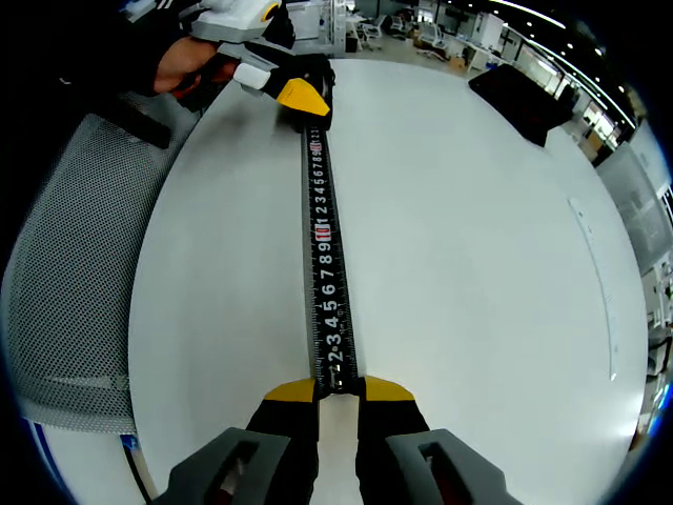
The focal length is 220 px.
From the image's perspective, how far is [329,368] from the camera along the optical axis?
0.352 ft

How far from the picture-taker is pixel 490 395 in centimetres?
11.9

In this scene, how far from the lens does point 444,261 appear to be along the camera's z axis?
0.157 meters

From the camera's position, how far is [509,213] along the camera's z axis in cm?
17.9

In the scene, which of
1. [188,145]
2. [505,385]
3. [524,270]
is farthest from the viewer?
[188,145]

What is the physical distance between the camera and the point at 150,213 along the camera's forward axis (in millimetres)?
194

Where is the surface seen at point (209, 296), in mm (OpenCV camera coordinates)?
(-96, 21, 144)

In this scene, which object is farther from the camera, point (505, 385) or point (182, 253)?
point (182, 253)

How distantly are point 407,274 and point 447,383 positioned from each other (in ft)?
0.274

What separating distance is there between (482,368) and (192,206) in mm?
284

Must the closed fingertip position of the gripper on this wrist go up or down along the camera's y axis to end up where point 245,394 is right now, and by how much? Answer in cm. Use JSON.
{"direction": "down", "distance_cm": 2.1}

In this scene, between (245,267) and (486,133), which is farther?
(486,133)

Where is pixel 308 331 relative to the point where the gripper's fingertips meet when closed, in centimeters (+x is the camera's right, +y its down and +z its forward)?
(-2.4, -2.1, 1.2)

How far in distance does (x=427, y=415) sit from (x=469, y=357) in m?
0.050

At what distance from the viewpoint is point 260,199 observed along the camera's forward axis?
0.580 feet

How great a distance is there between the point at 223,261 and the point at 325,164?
111mm

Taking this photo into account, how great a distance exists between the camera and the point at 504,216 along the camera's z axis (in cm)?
17.7

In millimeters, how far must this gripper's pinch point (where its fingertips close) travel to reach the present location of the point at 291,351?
36

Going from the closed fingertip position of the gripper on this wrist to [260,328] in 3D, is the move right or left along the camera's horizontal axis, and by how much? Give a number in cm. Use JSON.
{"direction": "left", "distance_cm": 5.6}

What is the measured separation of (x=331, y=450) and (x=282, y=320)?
9.4cm

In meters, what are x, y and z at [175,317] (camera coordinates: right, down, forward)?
(-0.128, 0.039, 0.137)

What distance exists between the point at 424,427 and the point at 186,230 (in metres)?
0.218

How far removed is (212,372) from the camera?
4.87 inches

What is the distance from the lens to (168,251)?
15.7cm

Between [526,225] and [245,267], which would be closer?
[245,267]

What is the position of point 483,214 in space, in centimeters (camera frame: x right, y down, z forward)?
(13.6, -5.1, 17.6)

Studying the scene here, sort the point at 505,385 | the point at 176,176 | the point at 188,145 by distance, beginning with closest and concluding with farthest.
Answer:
the point at 505,385
the point at 176,176
the point at 188,145
